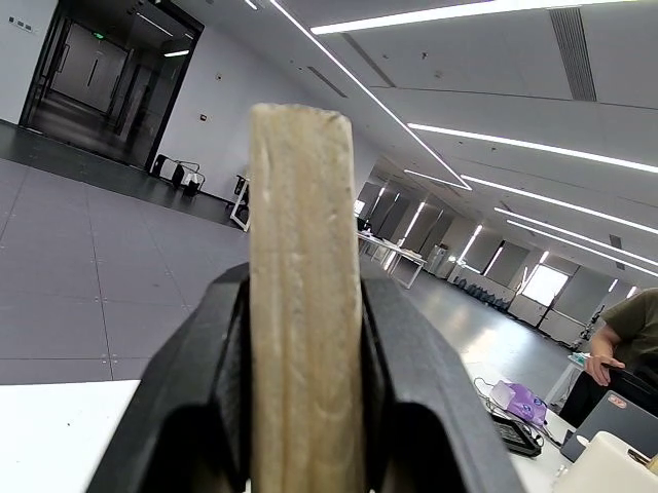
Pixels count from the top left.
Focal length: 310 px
Query: Depth reading at the point at (x=42, y=461), in millimeters? Roughly is fine.
Result: 289
Query: Which is farther out, the point at (x=648, y=469) or the point at (x=233, y=306)?
Result: point at (x=648, y=469)
Query: What's the z-distance of the point at (x=365, y=315) from the camera, in millimeters? Roughly is fine.
Result: 66
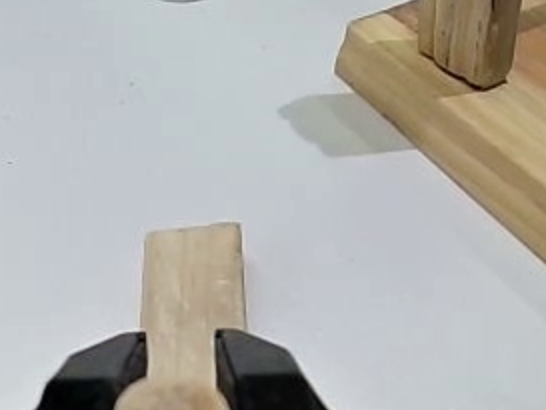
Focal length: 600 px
Query: Depth reading at the point at (x=77, y=335), in millimeters? Roughly is fine.
Result: 203
Query: Which is farther out, the point at (x=145, y=403) or the point at (x=459, y=391)?
Result: point at (x=459, y=391)
Query: What's the z-distance of the point at (x=377, y=81) from the camera, in millimeters? Roughly is fine.
Result: 292
